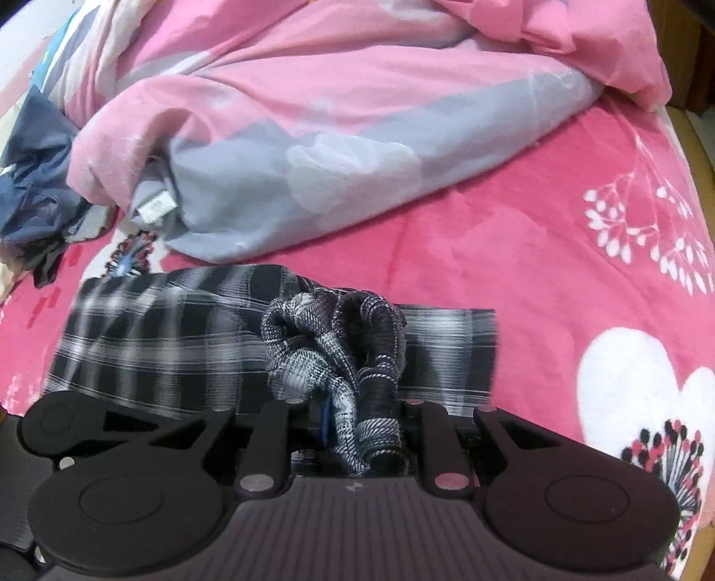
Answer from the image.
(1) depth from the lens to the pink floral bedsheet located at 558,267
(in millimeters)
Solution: 215 millimetres
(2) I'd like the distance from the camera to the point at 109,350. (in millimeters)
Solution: 281 millimetres
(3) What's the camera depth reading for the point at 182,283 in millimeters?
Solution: 276 millimetres
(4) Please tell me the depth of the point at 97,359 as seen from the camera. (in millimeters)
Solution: 281 millimetres
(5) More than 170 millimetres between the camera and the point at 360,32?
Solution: yes
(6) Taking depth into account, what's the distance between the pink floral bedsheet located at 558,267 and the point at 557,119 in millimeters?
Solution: 191 millimetres
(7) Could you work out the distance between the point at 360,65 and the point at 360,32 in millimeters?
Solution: 95 millimetres
